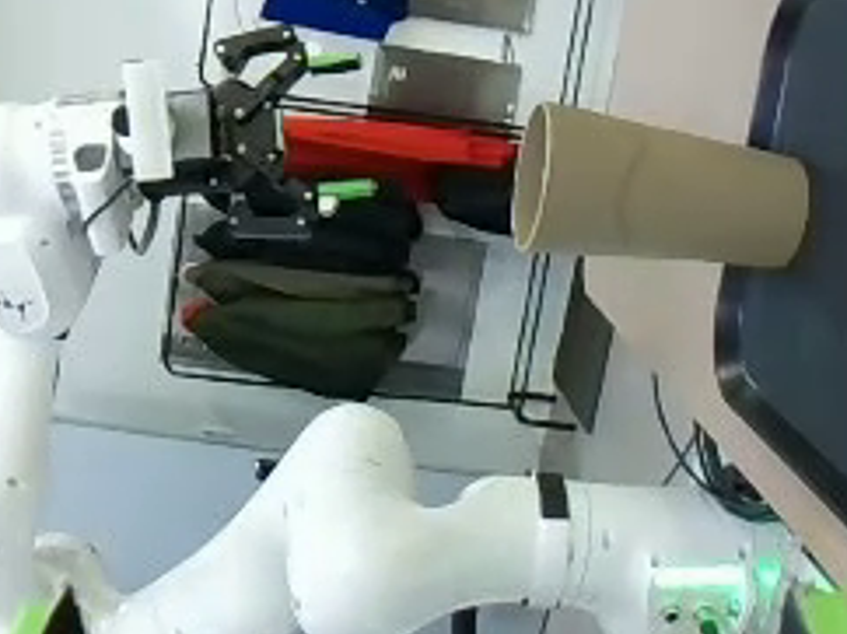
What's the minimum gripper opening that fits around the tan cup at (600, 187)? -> 7.0 centimeters
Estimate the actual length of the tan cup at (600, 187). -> 17.0 centimeters
